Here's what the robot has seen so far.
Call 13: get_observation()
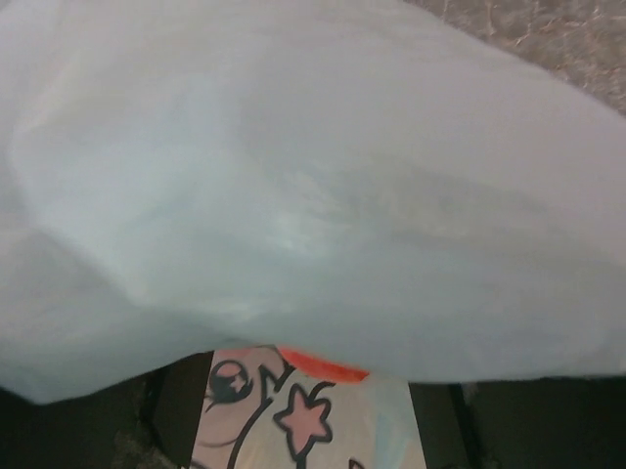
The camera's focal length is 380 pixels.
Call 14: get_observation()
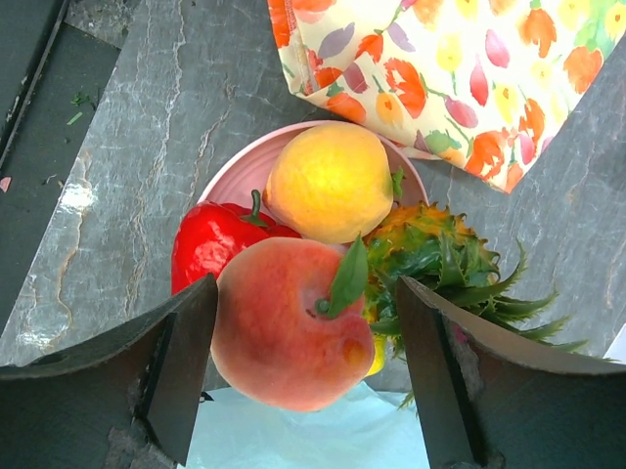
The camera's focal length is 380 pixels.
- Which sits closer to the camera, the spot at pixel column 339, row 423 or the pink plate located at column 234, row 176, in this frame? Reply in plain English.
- That would be the pink plate located at column 234, row 176.
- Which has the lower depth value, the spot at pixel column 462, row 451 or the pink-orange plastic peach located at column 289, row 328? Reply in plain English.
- the spot at pixel column 462, row 451
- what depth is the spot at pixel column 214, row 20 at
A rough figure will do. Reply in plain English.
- It's roughly 23cm from the lens.
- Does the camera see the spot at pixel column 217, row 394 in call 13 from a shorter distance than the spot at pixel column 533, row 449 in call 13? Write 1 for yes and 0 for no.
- 0
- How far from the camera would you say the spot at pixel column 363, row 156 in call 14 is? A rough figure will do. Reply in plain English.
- It's roughly 22cm from the lens.
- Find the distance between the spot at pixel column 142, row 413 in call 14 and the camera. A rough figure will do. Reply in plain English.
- It's 8cm away.
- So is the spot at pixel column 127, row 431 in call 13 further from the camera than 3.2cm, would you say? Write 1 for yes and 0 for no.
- 1
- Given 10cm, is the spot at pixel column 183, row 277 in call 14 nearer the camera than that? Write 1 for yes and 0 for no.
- 0
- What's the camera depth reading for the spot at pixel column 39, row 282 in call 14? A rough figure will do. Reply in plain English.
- 24cm or so.
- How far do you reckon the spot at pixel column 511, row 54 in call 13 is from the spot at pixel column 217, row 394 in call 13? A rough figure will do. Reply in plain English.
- Approximately 25cm.
